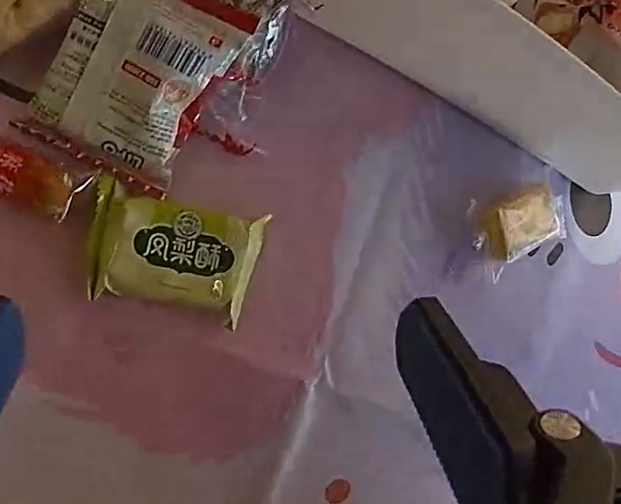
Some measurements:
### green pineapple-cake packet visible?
Yes

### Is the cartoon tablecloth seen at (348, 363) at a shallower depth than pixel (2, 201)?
No

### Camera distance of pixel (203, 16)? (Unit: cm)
Measured from the camera, pixel (203, 16) is 19.8 centimetres away.

